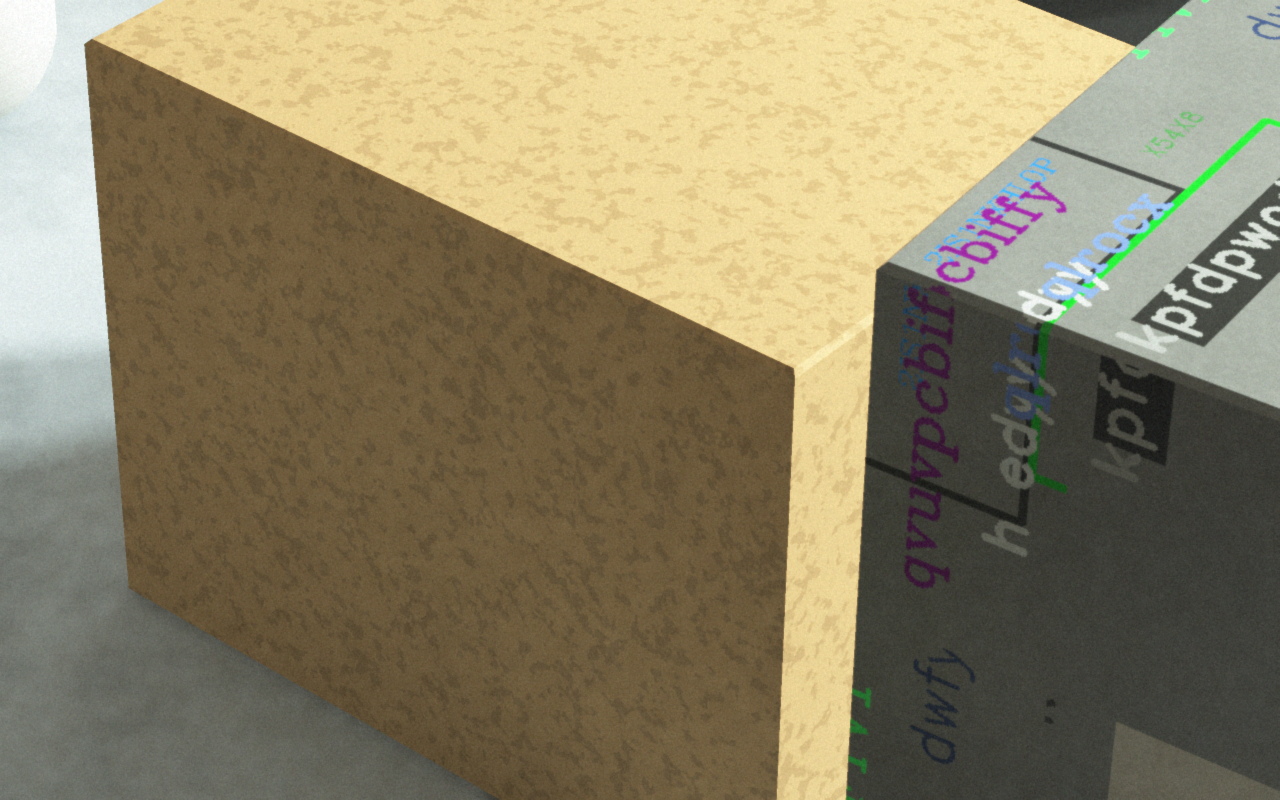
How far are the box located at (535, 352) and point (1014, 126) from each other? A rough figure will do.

About 74 millimeters

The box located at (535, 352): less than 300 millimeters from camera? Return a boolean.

False

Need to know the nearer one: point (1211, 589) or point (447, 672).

Point (1211, 589)

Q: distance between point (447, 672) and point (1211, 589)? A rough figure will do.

About 211 millimeters

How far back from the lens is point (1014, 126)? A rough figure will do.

About 524 millimeters

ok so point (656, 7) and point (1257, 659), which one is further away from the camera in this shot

Point (656, 7)

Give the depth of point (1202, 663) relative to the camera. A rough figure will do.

About 364 millimeters

